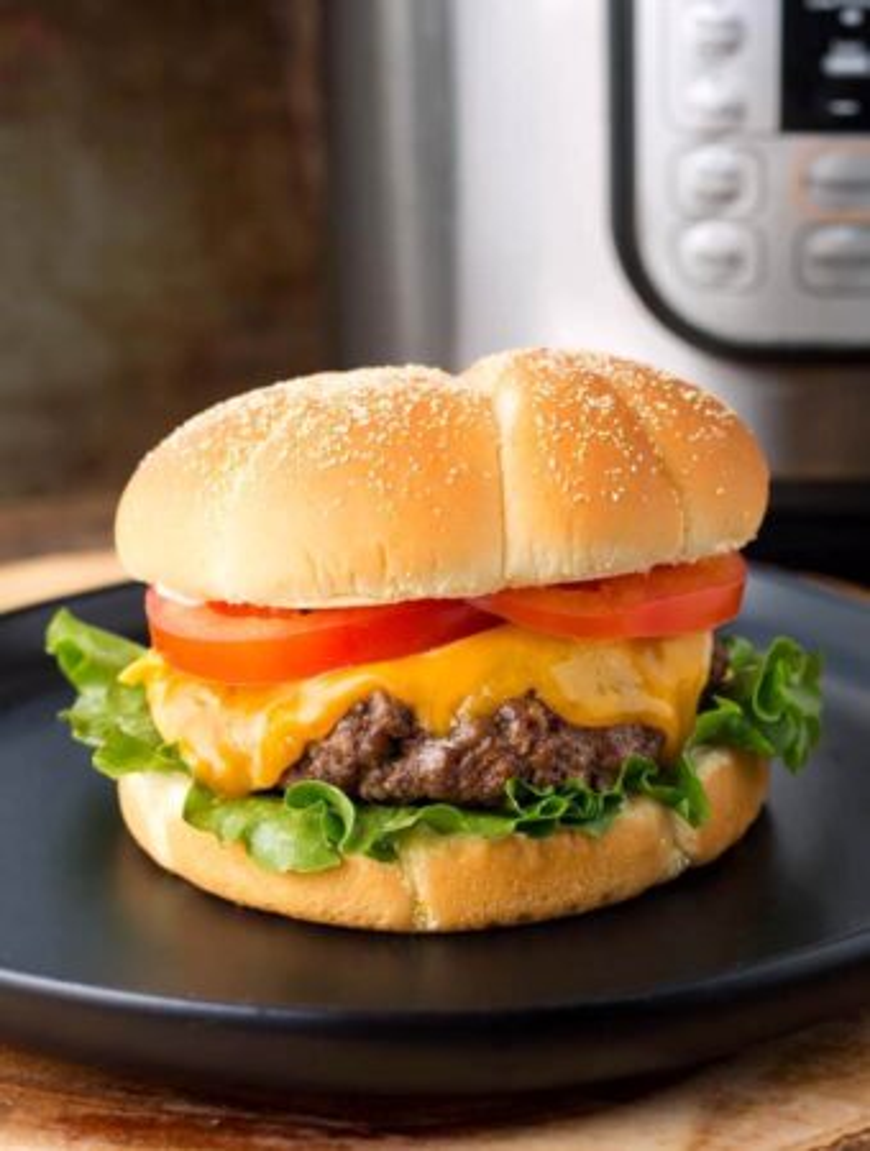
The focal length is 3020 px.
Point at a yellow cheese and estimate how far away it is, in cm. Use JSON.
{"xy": [426, 686], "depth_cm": 50.5}
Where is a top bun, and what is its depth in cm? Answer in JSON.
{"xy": [443, 484], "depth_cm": 50.3}
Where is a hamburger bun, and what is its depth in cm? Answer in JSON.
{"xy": [456, 863], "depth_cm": 49.8}
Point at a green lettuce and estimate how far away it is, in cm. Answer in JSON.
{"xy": [354, 827], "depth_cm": 49.8}
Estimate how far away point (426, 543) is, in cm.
49.7
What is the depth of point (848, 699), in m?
0.61
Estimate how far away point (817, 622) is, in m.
0.65
